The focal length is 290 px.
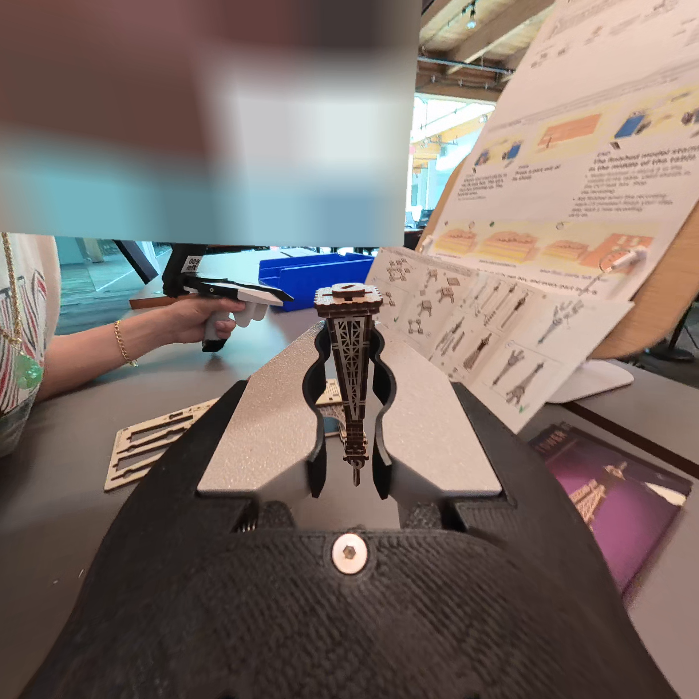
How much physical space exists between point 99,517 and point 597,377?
21.49 inches

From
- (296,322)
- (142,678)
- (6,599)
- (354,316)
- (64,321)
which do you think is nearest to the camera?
(142,678)

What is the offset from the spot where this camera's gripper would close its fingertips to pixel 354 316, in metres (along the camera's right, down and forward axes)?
(0.002, 0.001, -0.031)

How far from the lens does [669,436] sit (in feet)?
0.93

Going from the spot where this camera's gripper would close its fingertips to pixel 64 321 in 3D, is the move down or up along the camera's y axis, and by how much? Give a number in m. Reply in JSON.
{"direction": "up", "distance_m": 0.291}

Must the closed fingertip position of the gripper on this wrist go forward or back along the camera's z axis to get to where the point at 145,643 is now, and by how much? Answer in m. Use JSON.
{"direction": "back", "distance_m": 0.112}

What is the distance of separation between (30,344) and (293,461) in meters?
0.38

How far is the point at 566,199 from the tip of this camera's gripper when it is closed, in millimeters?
307

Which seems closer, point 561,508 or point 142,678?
point 142,678

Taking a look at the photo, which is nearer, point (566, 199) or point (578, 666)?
point (578, 666)

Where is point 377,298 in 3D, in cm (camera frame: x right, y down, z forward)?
(1.1, -2.1, 11.9)

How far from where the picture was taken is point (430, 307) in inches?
15.49

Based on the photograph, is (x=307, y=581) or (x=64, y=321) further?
(x=64, y=321)

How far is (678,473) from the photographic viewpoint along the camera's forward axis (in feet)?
0.80

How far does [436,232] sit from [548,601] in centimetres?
48.8

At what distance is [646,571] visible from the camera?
17.8 centimetres

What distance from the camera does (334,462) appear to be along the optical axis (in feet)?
0.88

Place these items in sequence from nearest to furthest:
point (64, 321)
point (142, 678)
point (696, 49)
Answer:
1. point (142, 678)
2. point (696, 49)
3. point (64, 321)

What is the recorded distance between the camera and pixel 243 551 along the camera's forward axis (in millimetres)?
50

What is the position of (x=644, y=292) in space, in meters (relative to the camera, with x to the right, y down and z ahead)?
(0.236, -0.046, 0.235)

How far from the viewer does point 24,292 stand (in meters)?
0.28

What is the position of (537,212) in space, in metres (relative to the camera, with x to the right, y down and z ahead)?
(0.211, -0.154, 0.328)

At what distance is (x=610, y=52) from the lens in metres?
0.31

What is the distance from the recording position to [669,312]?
221 mm

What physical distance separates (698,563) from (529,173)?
0.38m

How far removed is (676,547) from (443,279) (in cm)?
31.0

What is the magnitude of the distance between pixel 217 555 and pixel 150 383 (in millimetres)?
445
